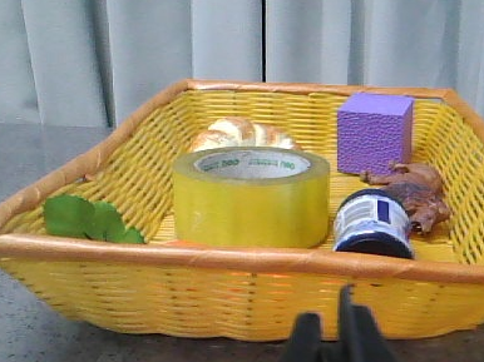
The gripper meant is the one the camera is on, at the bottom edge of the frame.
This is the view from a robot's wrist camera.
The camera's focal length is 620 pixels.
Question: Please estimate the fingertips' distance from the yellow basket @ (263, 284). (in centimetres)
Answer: 16.3

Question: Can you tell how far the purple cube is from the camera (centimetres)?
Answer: 53.8

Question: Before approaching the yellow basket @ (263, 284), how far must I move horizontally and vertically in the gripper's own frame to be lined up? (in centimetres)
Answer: left by 3.1, down by 6.7

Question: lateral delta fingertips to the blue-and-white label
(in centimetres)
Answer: right by 2.3

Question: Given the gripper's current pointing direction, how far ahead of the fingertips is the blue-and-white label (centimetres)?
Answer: 21.3

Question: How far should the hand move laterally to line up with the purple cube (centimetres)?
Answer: right by 3.9

